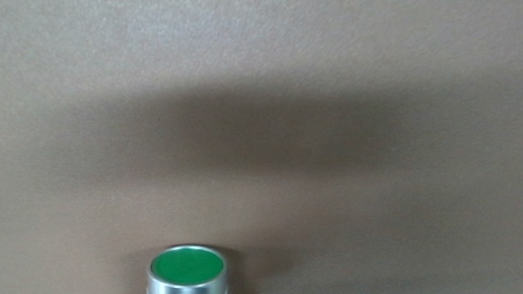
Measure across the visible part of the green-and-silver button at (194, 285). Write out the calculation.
Real size: about 2.6 cm
Edge pixels: (148, 285), (226, 285)
Apparent size = 226 - 148 = 78 px
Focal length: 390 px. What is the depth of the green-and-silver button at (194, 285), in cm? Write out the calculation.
Depth = focal length * real size / apparent size = 390 * 2.6 / 78 = 13.0 cm
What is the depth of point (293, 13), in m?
0.112
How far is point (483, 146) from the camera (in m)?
0.123
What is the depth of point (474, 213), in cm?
13.1
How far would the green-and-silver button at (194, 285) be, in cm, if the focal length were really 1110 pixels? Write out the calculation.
Depth = focal length * real size / apparent size = 1110 * 2.6 / 78 = 37.0 cm
